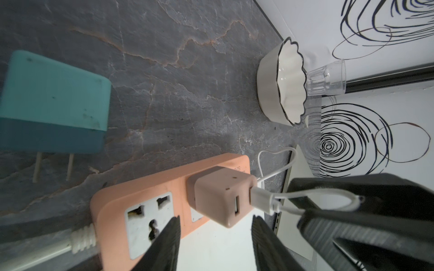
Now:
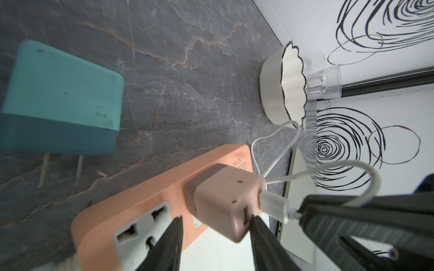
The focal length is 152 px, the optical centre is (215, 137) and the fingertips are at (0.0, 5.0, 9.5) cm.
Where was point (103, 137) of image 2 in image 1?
[91, 137]
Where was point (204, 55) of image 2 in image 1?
[197, 54]
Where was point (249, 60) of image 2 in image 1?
[246, 57]
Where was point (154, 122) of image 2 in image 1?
[145, 121]
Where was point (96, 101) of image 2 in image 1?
[83, 104]
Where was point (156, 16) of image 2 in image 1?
[146, 18]
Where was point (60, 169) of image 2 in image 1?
[54, 166]
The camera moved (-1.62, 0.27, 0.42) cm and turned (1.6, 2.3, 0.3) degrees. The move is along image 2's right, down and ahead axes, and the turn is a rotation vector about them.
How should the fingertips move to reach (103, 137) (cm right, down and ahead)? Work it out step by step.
Match in image 1: (91, 137)
Lens distortion: small
Corrected for the turn = (91, 137) rotated by (-1.6, -2.3, -0.3) degrees = (80, 142)
Shift in x = 80 - 103 = -23 px
Pixels from centre = 80 - 215 = -135 px
Depth = (focal length * move right - pixels from centre * move ahead) / shift = (152 * (-1.62) - (-135) * 0.42) / (-23) = (-246.24 - (-56.7)) / (-23) = -189.54 / (-23) = 8.2 cm
Right of the camera = (x - centre x) * depth / focal length = (103 - 215) * 8.2 / 152 = -6.0 cm
Down from the camera = (y - centre y) * depth / focal length = (137 - 137) * 8.2 / 152 = 0.0 cm
Offset = (right, down, depth) - fingertips = (-6.0, 0.0, 8.2) - (0.0, 5.0, 9.5) = (-6.0, -5.0, -1.3) cm
Is that point where the fingertips would close? no
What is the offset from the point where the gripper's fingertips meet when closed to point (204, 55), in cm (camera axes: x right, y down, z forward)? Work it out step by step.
Match in image 1: (197, 54)
Lens distortion: small
Corrected for the turn = (197, 54) rotated by (-1.6, -2.3, -0.3) degrees = (191, 59)
Shift in x = 191 - 204 = -13 px
Pixels from centre = 191 - 215 = -24 px
Depth = (focal length * move right - pixels from centre * move ahead) / shift = (152 * (-1.62) - (-24) * 0.42) / (-13) = (-246.24 - (-10.08)) / (-13) = -236.16 / (-13) = 18.2 cm
Right of the camera: about -1.3 cm
Down from the camera: about -9.2 cm
Offset = (right, down, depth) - fingertips = (-1.3, -9.2, 18.2) - (0.0, 5.0, 9.5) = (-1.3, -14.2, 8.7) cm
Is that point where the fingertips would close? no
